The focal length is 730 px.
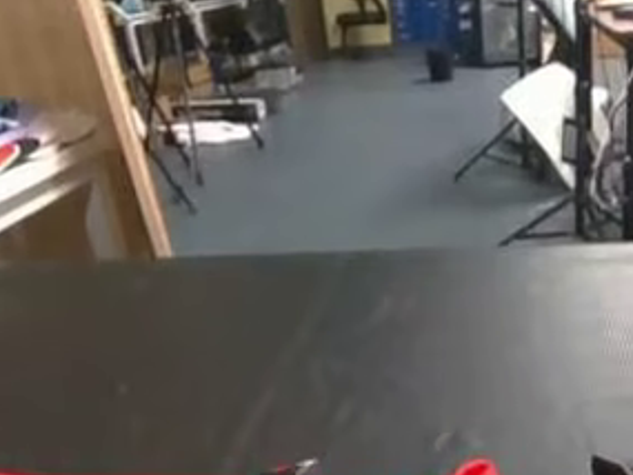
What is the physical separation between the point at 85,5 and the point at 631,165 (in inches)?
61.94

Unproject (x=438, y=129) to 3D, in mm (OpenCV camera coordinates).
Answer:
(725, -628, 4310)

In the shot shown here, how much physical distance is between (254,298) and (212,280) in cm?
5.9

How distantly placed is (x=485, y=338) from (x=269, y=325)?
156 mm

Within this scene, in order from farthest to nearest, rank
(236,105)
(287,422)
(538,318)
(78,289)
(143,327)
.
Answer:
(236,105)
(78,289)
(143,327)
(538,318)
(287,422)

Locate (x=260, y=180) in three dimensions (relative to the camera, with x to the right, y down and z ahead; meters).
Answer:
(-0.265, -0.279, 3.829)

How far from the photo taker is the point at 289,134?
4.68 meters

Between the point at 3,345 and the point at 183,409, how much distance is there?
0.632 ft

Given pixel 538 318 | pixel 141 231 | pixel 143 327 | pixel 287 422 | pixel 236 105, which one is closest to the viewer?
pixel 287 422

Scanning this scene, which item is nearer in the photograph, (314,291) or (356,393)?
(356,393)

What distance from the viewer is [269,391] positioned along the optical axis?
0.45 m

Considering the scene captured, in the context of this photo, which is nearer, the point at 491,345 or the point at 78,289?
the point at 491,345

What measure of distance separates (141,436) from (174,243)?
278.7cm

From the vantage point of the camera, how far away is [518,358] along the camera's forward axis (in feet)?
1.41

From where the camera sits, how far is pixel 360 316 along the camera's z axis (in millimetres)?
514

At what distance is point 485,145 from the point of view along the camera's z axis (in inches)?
152.53

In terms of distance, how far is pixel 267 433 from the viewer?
0.41 meters

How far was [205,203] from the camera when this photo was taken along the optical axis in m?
3.60

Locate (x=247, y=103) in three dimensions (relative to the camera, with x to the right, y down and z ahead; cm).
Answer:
(-43.5, -88.2, 508.8)

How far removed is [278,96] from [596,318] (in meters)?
5.57

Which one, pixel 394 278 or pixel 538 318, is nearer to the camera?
pixel 538 318

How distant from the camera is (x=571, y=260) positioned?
54.3 centimetres

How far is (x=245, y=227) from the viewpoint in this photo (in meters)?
3.22
